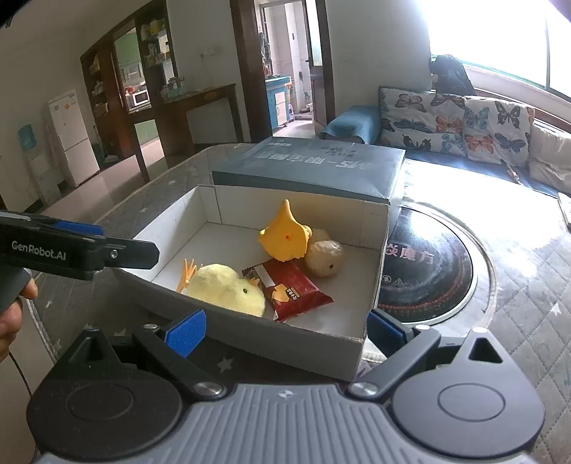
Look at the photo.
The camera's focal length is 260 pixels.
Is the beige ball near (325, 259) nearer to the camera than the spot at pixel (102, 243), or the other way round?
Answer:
the spot at pixel (102, 243)
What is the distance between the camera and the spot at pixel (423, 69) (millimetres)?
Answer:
approximately 1429 mm
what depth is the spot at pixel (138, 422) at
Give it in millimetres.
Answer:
approximately 39 mm
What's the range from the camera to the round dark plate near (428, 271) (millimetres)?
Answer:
approximately 289 mm
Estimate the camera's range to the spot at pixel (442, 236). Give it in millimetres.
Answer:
approximately 338 mm
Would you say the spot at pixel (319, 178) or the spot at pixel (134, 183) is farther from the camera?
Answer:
the spot at pixel (134, 183)
